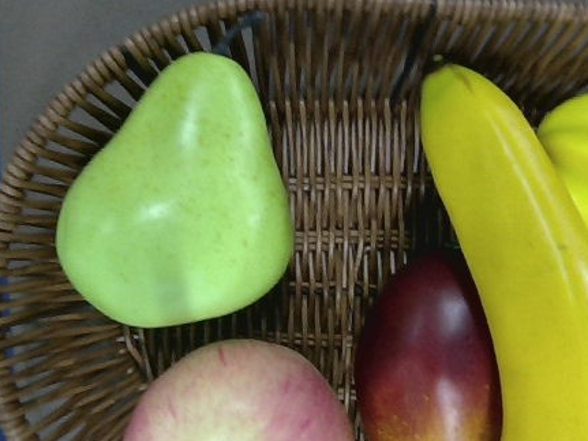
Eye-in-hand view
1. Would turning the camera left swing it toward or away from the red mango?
away from
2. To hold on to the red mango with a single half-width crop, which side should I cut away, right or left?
left
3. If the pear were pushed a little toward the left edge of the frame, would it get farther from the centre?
yes
